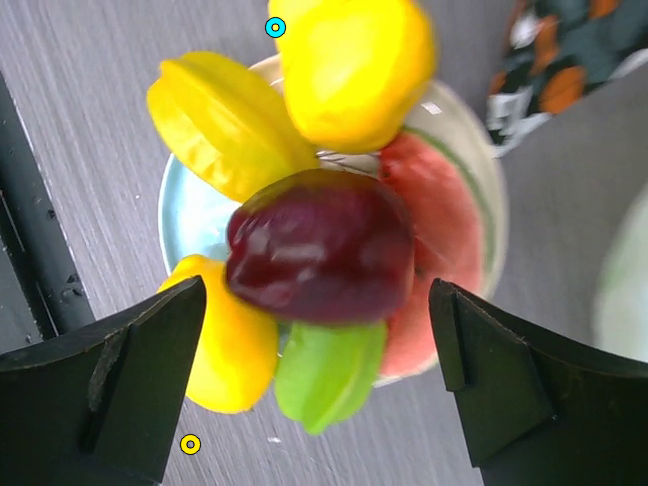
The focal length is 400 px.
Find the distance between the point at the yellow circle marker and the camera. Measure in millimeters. 289 millimeters.
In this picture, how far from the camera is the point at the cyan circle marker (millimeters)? 189 millimeters.
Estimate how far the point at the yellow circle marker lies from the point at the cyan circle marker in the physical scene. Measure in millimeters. 281 millimeters.
